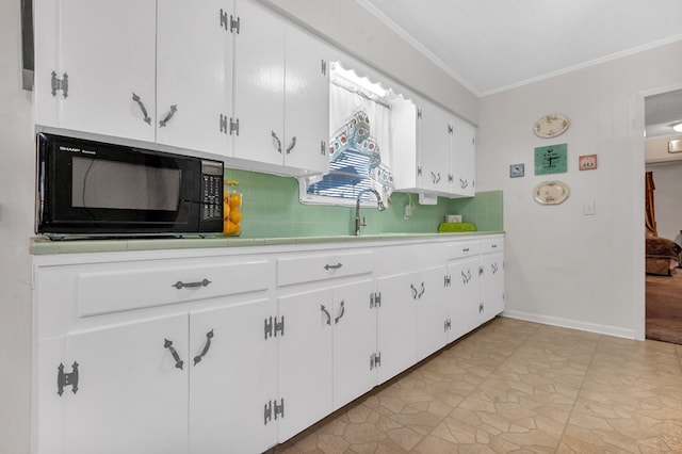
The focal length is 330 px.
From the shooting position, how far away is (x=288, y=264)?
145cm

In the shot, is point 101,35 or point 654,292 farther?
point 654,292

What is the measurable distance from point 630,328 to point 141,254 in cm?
378

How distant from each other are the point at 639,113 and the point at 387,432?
11.0ft

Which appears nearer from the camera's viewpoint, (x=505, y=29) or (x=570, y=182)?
(x=505, y=29)

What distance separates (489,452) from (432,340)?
0.93 metres

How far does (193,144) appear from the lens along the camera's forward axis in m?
1.43

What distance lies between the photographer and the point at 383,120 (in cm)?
292

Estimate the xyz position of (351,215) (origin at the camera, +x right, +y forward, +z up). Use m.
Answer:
(0.08, 2.66, 0.09)

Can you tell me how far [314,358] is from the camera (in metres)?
1.54

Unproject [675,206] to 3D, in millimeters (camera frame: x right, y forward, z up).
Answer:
(7013, 6910, 436)

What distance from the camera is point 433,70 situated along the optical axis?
2.93 meters

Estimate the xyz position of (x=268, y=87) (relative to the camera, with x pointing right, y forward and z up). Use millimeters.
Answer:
(-375, 1692, 715)

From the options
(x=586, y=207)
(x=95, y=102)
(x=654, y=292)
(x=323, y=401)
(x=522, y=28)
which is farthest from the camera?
(x=654, y=292)

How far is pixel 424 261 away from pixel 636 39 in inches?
103

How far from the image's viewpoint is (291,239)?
1438 mm

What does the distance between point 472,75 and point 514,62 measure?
0.38m

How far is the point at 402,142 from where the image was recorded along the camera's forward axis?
290cm

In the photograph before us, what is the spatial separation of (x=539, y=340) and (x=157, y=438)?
2.95m

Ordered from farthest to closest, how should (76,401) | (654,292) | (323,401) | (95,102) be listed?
(654,292) → (323,401) → (95,102) → (76,401)

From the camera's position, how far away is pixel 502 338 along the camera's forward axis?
2.92 m

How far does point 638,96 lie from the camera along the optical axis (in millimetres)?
2873

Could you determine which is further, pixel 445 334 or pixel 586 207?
pixel 586 207
